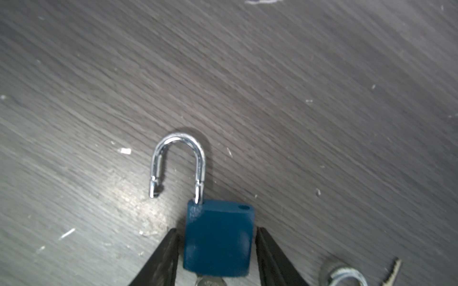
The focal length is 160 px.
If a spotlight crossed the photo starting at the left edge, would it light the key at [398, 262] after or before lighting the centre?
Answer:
after
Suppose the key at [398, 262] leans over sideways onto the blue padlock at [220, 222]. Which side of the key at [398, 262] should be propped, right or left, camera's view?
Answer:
left
